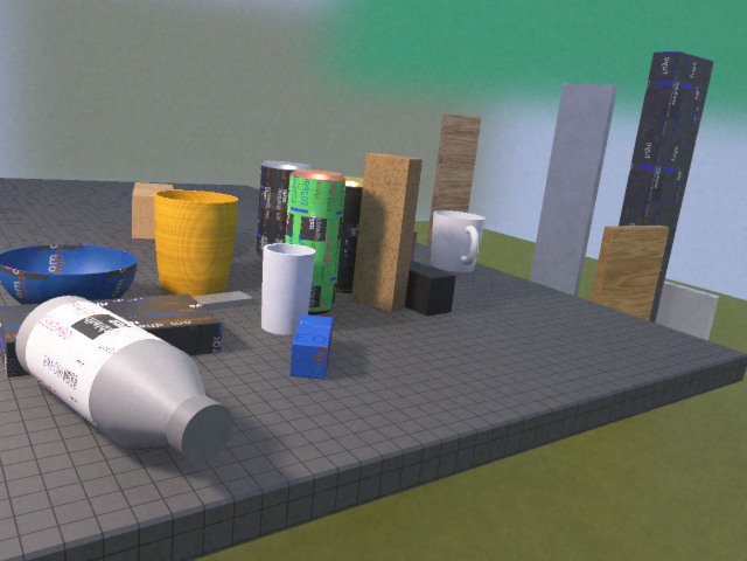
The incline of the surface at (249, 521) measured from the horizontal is 90°.
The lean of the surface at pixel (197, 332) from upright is 0°.
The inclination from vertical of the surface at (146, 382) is 46°.
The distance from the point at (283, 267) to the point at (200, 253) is 12 centimetres.
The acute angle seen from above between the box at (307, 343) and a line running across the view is 89°.
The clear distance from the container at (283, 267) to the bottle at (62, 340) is 14 centimetres.
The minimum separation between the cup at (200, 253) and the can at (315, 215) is 6 centimetres.
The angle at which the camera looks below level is 14°.
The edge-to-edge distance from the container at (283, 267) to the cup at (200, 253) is 8 centimetres.
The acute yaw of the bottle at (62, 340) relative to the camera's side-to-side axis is 41°.
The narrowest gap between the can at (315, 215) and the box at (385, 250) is 3 centimetres.
